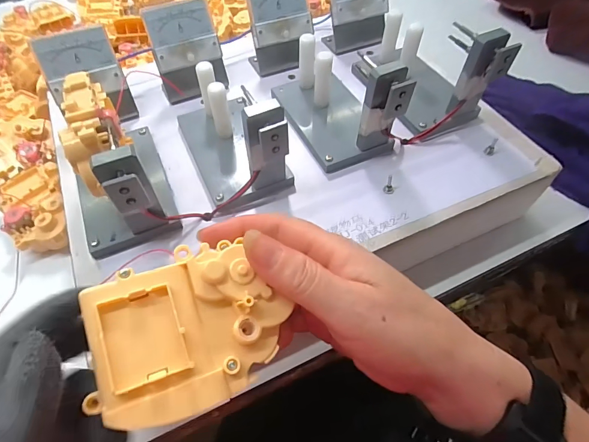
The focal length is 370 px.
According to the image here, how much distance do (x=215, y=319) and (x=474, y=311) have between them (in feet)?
3.077

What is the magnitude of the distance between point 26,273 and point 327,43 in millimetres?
404

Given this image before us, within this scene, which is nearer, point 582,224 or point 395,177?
point 395,177

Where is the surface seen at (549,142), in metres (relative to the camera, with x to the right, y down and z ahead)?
(0.289, -0.090, 0.429)

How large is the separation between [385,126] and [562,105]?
287 millimetres

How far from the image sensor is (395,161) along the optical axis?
1.085ft

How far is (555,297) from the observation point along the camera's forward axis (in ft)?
3.227

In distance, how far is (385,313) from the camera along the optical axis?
176 mm

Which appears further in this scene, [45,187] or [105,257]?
[45,187]

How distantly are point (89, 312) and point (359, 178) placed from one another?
22.8 cm

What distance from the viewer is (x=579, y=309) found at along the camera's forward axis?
954mm

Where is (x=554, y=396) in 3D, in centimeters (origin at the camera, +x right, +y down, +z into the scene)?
(13.3, 8.9, 19.4)

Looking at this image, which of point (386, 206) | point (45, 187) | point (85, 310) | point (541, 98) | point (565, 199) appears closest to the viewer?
point (85, 310)

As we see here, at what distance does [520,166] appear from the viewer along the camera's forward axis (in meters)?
0.328

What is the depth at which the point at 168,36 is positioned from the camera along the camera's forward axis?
346mm

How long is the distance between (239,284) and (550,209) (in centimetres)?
35.6

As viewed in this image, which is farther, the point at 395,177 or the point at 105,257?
the point at 395,177

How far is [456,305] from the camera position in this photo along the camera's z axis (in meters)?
0.346

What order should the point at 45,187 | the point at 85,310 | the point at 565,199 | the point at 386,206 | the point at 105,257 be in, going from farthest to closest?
the point at 565,199
the point at 45,187
the point at 386,206
the point at 105,257
the point at 85,310

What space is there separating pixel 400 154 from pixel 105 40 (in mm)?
283

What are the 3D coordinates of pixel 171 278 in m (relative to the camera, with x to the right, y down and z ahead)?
(-0.060, 0.028, 0.176)

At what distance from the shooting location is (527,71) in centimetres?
58.8

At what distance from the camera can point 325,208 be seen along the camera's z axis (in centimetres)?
30.2
